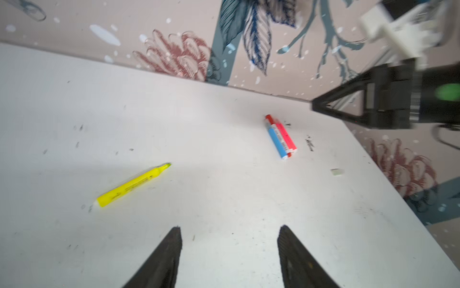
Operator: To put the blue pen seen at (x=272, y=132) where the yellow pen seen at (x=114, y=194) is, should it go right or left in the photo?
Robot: left
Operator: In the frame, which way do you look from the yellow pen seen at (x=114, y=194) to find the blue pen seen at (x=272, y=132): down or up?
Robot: up
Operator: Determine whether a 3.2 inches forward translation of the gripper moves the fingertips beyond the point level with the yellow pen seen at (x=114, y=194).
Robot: nope
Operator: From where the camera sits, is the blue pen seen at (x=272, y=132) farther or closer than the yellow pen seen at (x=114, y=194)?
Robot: farther
